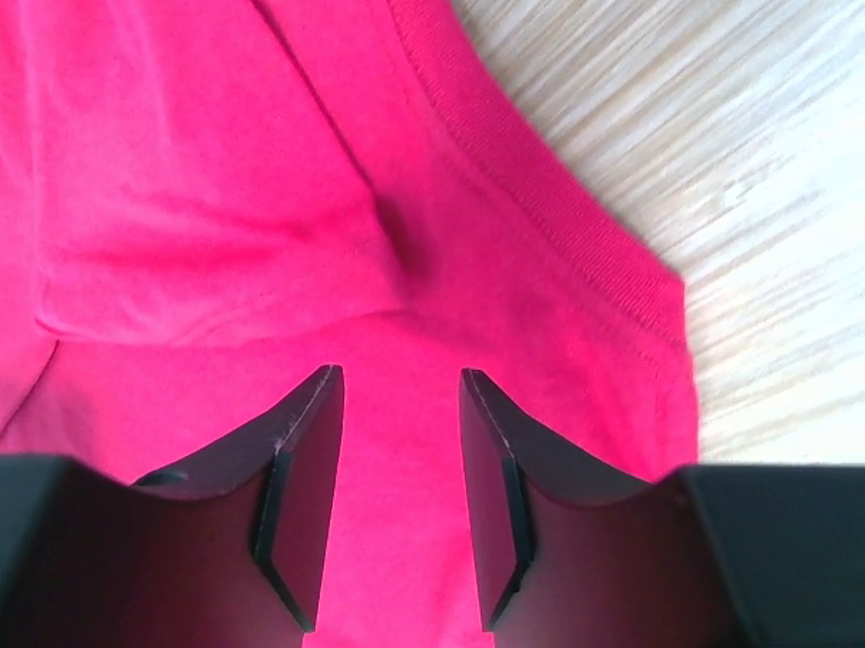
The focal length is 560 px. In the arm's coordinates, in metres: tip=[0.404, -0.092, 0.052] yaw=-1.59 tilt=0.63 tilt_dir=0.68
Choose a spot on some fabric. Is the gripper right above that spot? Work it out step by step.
Fabric: pixel (162, 158)
Where the gripper would land: (445, 333)
Error right in the image ≈ -0.105 m
Error up in the image ≈ 0.048 m
Image right, in the arm's axes = (cos(yaw), sin(yaw)) = (cos(-1.59), sin(-1.59)) = (-0.019, -1.000)
Image up, in the arm's axes = (-sin(yaw), cos(yaw)) = (1.000, -0.019)
Move = error right × image right + error up × image up = -0.105 × (-0.019, -1.000) + 0.048 × (1.000, -0.019) = (0.050, 0.104) m
Target = tip + move = (0.404, -0.092) + (0.050, 0.104) = (0.454, 0.012) m
Length of the move = √(0.050² + 0.104²) = 0.115 m
Lined up (within 0.02 m)? 0.115 ≥ 0.02, so no
